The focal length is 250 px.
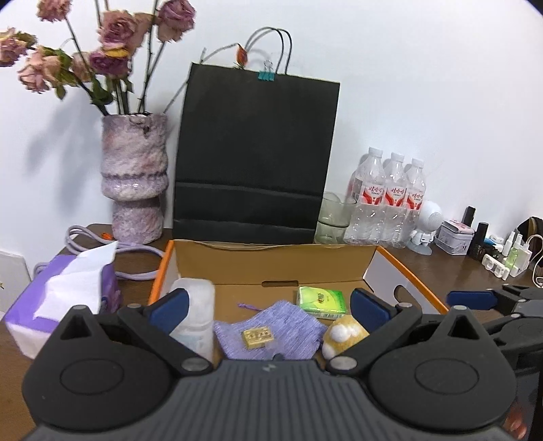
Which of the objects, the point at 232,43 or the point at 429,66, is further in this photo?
the point at 429,66

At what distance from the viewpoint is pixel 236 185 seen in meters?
0.408

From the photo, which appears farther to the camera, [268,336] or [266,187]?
[266,187]

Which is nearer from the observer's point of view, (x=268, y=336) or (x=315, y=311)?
(x=268, y=336)

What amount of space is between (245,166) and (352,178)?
266 millimetres

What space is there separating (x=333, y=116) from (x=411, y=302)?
0.307m

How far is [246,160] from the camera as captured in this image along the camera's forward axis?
0.397 meters

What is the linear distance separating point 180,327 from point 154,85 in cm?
46.0

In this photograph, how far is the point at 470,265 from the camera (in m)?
0.538

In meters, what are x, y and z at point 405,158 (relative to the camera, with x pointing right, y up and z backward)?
(0.329, 0.170, -0.540)

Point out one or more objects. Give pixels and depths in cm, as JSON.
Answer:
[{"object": "translucent white plastic container", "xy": [195, 312], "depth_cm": 19.9}, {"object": "small tan block", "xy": [258, 338], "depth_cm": 26.1}, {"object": "purple tissue pack", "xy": [64, 302], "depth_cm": 17.6}]

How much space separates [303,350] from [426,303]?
0.174 m

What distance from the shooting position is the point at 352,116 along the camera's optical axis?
1.599ft

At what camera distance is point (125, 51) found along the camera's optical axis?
22.9 centimetres

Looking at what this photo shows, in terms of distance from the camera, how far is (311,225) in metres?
0.448

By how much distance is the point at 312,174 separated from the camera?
412mm

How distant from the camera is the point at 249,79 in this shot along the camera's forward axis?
0.356 m

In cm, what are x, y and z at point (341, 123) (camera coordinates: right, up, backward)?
(15.2, 22.3, -49.3)
